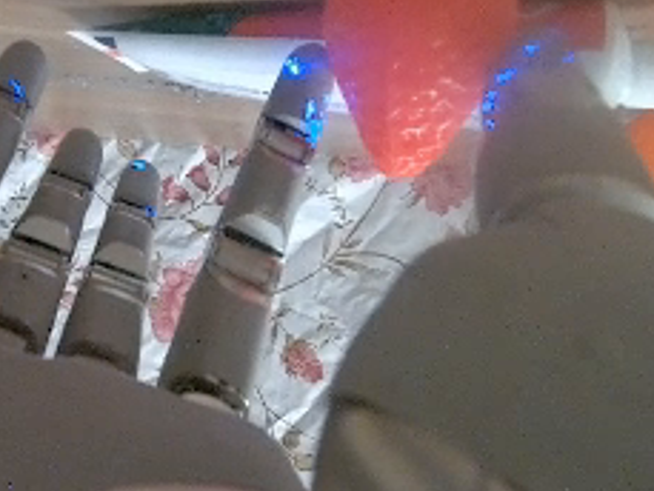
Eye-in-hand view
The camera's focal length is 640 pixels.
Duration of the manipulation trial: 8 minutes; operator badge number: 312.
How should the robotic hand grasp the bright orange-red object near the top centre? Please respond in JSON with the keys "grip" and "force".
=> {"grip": "between the thumb and the index finger", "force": "gentle at first, increasing only if it slips"}
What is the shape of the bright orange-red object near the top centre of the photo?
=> Tapered, with a rounded tip.
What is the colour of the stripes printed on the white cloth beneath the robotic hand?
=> It has a floral print, not stripes.
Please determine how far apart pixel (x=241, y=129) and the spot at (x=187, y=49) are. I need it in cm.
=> 27 cm.
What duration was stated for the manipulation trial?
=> The stated duration of the manipulation trial was 8 minutes.
